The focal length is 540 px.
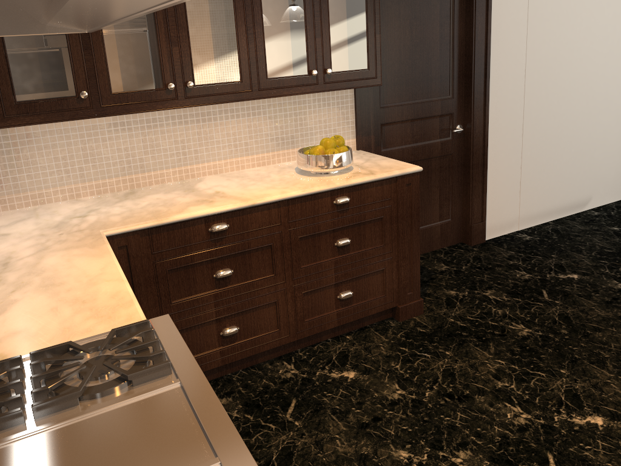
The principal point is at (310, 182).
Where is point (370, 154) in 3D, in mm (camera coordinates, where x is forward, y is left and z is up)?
(3339, -376, 174)

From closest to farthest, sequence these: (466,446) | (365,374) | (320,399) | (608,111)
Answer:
(466,446)
(320,399)
(365,374)
(608,111)

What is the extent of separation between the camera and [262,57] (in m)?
2.74

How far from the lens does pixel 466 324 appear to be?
10.0ft

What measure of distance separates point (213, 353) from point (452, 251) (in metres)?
2.16

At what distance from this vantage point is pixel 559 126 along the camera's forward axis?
439 cm

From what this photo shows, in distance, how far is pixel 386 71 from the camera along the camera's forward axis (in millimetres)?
3596

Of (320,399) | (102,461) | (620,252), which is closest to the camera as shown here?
(102,461)

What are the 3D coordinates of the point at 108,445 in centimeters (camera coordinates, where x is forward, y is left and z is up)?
(101, 38, -50)

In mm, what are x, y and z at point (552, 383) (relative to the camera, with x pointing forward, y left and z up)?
(2514, -1138, -942)

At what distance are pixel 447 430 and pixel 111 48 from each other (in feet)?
7.27

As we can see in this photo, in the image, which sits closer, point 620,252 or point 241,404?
point 241,404

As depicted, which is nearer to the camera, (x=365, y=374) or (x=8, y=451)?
(x=8, y=451)

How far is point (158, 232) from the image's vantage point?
92.8 inches

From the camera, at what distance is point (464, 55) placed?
3862 millimetres

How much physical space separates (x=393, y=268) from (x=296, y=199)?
79 centimetres

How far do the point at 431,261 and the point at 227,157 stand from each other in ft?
5.78

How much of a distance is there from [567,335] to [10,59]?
3026mm

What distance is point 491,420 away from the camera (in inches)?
90.5

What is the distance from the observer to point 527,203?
440 centimetres

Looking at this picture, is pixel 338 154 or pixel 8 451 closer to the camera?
pixel 8 451

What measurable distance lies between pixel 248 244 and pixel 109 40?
3.70ft

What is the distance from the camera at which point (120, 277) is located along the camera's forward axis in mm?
1757
